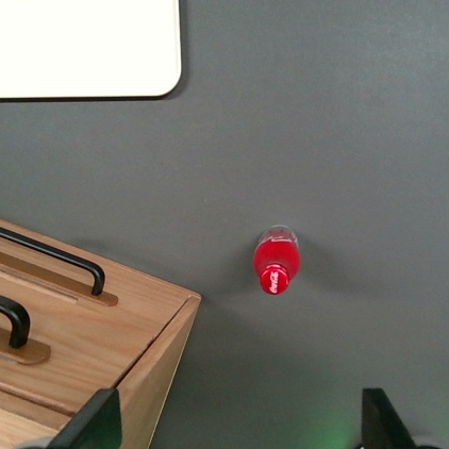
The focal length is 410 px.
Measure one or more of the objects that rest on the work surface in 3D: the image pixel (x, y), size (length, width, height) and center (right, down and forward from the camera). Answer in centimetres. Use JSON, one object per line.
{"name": "red bottle", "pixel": [277, 254], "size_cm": [4.8, 4.2, 18.4], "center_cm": [5.9, 3.0, 46.4]}

